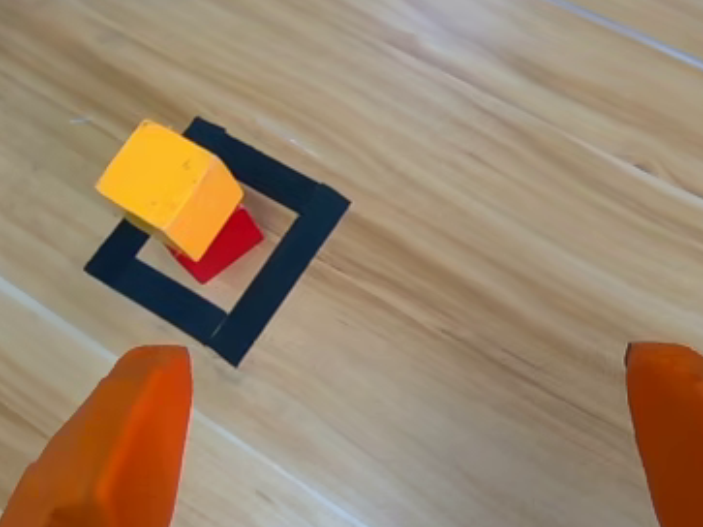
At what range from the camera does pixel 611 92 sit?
0.39m

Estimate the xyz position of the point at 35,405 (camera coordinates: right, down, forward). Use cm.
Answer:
(-15.8, 7.2, 38.1)

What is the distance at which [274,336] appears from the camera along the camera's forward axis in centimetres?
37.5

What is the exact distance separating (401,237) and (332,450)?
111 mm

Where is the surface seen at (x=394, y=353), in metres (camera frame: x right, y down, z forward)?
(0.021, 0.044, 0.363)

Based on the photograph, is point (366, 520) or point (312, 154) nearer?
point (366, 520)

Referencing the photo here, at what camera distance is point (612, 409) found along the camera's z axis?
0.34 m

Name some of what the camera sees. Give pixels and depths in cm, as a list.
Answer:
- yellow cube [167, 181]: 32.1 cm
- red cube [219, 243]: 36.8 cm

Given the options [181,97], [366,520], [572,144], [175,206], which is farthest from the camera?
[181,97]

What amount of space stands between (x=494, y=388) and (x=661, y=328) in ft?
0.27

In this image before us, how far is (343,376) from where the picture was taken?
36.2 cm

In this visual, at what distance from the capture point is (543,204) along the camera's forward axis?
1.240ft

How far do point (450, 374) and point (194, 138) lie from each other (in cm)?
18.9

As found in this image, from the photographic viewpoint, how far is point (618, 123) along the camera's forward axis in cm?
38.7

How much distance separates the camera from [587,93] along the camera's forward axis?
39.5 cm

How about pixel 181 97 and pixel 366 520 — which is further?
pixel 181 97

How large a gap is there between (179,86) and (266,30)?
0.190 ft

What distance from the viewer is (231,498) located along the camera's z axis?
1.148ft
